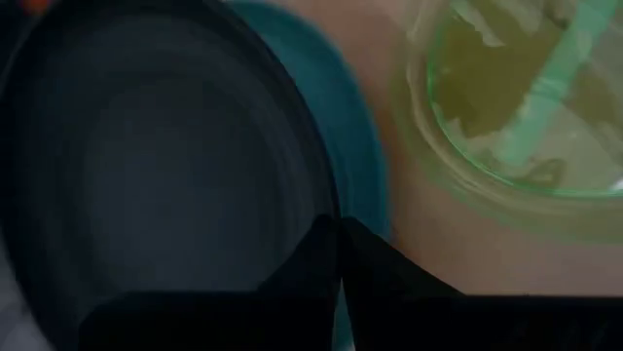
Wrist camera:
Q1. Check which of the teal plate at (355, 146) and the surface at (490, 262) is farther from the camera.
A1. The teal plate at (355, 146)

Q2. Which is the more distant of the surface at (356, 205) and the surface at (238, 94)?
A2. The surface at (356, 205)

Q3. Work out how far the surface at (60, 296) is from the camera's viewpoint. No need to be exact.
A3. Roughly 17 cm

Q4. Say which is more distant from the camera: the surface at (402, 112) or the surface at (301, 42).
A4. The surface at (301, 42)

Q5. Quick one: depth of the surface at (341, 166)? No need to be exact.
A5. Roughly 17 cm

Q6. If you stretched a string from the surface at (402, 112) straight to the surface at (238, 94), how long would it be? No need to be exact.
A6. Roughly 8 cm

